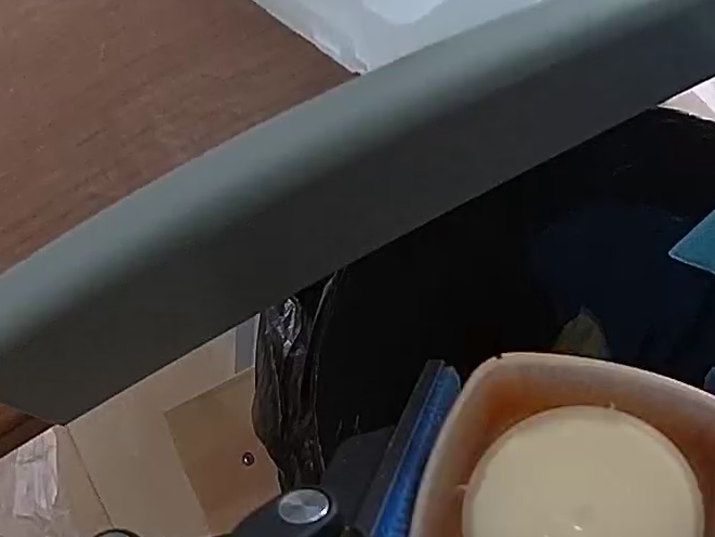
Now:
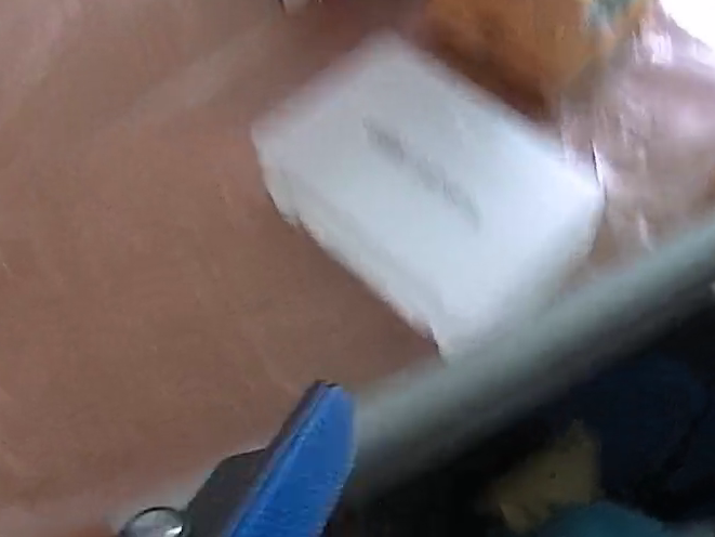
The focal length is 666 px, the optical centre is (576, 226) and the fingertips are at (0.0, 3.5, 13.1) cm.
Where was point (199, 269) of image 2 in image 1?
[108, 39]
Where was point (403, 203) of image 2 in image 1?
out of view
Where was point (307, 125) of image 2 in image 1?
out of view
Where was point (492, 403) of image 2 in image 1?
[418, 131]
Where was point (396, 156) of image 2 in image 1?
out of view
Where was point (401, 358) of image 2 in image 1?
[317, 90]
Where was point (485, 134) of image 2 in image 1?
out of view
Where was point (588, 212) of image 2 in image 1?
out of view
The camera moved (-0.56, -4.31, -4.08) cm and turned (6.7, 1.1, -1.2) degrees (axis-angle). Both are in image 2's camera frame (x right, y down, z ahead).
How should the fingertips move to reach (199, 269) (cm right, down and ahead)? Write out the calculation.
In image 1: (108, 39)
Lens distortion: too large to triangulate
Depth ≈ 16.3 cm
Right of the camera ≈ -10.4 cm
Down from the camera ≈ 1.2 cm
Offset = (right, down, depth) - fingertips = (-10.4, 1.2, 16.3) - (0.0, 3.5, 13.1) = (-10.4, -2.3, 3.2) cm
Between the fingers? no
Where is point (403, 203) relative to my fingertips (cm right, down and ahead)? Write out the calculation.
In image 1: out of view, so can't triangulate
Depth ≈ 15.7 cm
Right of the camera = (x - centre x) × depth / focal length = (403 - 576) × 15.7 / 666 = -4.1 cm
Down from the camera = (y - centre y) × depth / focal length = (203 - 226) × 15.7 / 666 = -0.5 cm
Offset = (right, down, depth) - fingertips = (-4.1, -0.5, 15.7) - (0.0, 3.5, 13.1) = (-4.1, -4.0, 2.6) cm
Between the fingers? no
